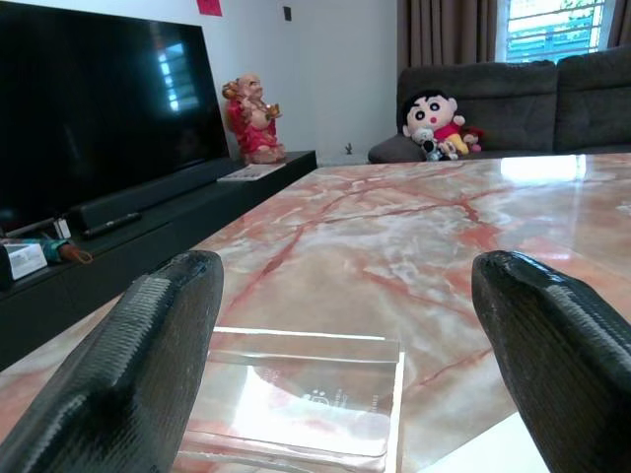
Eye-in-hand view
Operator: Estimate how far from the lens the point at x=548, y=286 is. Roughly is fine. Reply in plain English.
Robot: In camera coordinates, the point at x=548, y=286 has a depth of 7 cm.
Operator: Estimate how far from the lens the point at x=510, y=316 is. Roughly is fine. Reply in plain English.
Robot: In camera coordinates, the point at x=510, y=316 has a depth of 8 cm.
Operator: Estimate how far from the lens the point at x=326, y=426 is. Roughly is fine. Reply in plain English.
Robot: In camera coordinates, the point at x=326, y=426 has a depth of 24 cm.
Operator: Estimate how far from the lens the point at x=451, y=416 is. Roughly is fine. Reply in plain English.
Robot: In camera coordinates, the point at x=451, y=416 has a depth of 23 cm.
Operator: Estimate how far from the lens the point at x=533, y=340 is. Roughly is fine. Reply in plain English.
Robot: In camera coordinates, the point at x=533, y=340 has a depth of 7 cm.
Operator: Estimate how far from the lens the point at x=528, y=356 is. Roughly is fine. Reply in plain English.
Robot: In camera coordinates, the point at x=528, y=356 has a depth of 7 cm.
